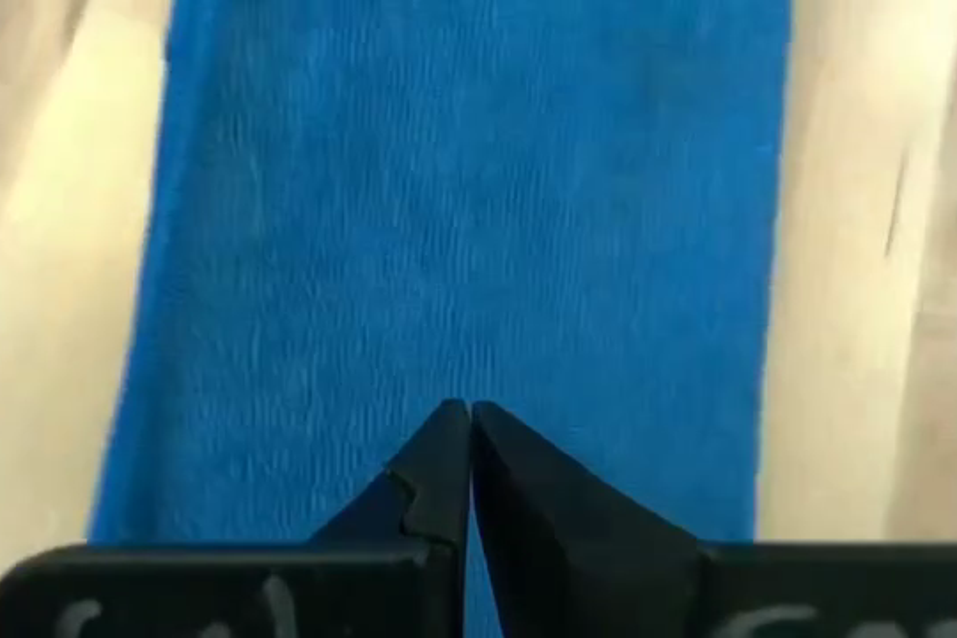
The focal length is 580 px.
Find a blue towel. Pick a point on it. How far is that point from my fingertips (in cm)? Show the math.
Where the fingertips would meet: at (471, 425), depth ≈ 11.0 cm
Blue towel: at (466, 201), depth ≈ 13.2 cm
Ahead = object depth - fingertip depth = 13.2 - 11.0 = 2.2 cm
Right of the fingertips ≈ 0.1 cm
Down from the fingertips ≈ -4.7 cm
Total distance = √(ahead² + right² + down²) = √(2.2² + 0.1² + (-4.7)²) = 5.2 cm
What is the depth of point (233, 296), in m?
0.120
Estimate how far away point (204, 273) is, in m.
0.120
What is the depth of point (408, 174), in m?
0.130
